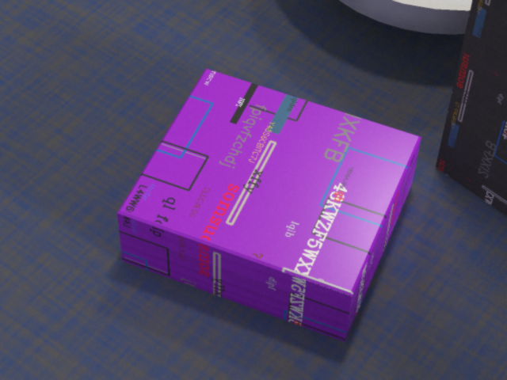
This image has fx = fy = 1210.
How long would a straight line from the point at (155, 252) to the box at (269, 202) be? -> Around 4.4 centimeters.
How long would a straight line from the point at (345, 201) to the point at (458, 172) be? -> Around 6.1 centimeters.
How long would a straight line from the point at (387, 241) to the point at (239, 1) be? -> Around 13.8 centimeters.
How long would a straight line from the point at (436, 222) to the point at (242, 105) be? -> Around 8.4 centimeters.
